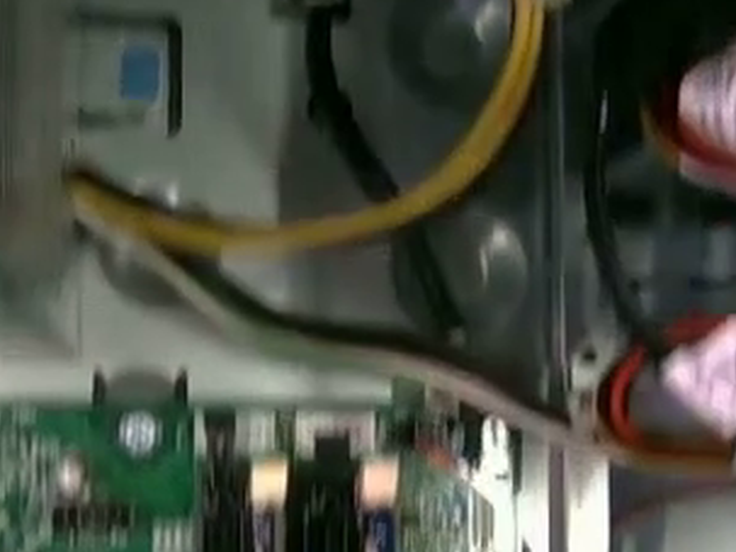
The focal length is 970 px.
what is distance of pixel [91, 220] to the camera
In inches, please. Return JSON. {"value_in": 7.1}
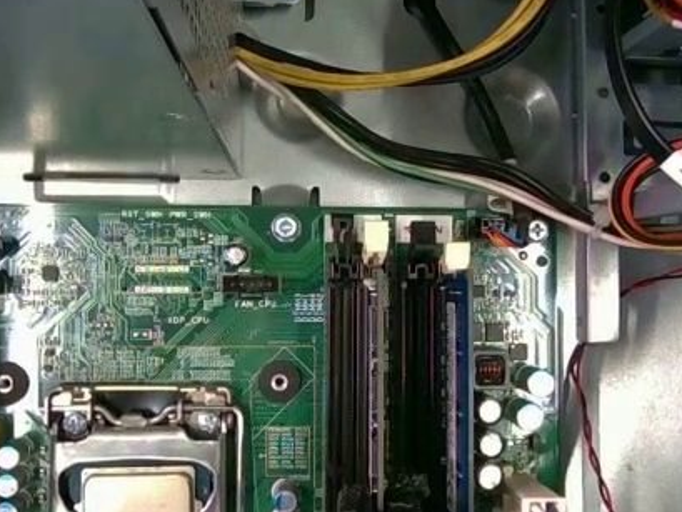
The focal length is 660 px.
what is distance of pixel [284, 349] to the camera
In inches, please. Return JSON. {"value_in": 7.3}
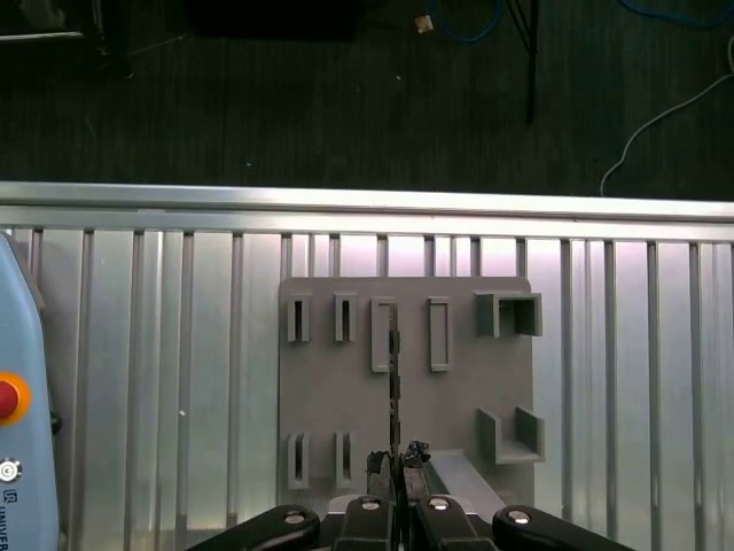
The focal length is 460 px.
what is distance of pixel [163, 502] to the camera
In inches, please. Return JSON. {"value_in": 14.1}
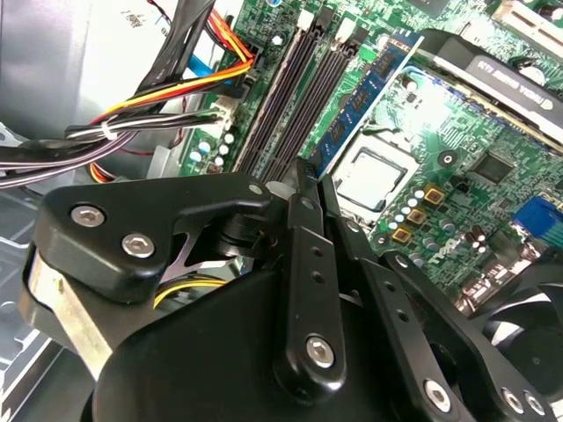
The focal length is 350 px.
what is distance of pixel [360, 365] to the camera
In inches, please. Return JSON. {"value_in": 3.0}
